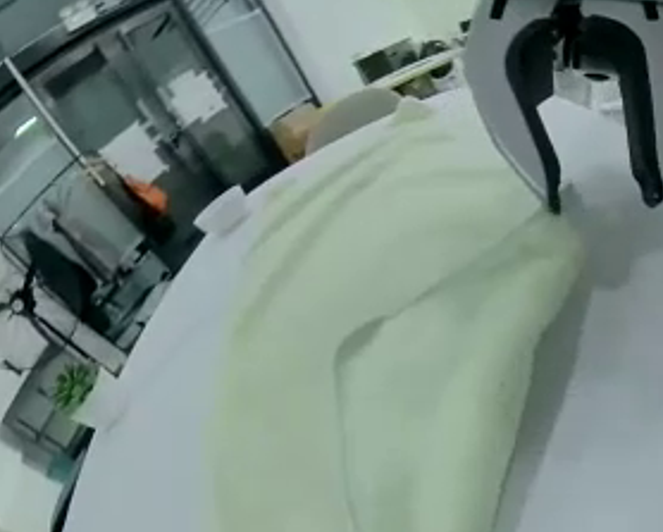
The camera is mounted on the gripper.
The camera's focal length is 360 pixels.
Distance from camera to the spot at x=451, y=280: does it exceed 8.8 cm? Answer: Yes
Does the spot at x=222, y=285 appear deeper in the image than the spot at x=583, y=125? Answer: Yes
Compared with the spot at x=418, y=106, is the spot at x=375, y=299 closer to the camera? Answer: Yes
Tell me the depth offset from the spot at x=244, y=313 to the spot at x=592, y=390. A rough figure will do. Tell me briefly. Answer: Roughly -26 cm.
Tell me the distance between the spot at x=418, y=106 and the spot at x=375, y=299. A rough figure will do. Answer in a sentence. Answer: The distance is about 43 cm.
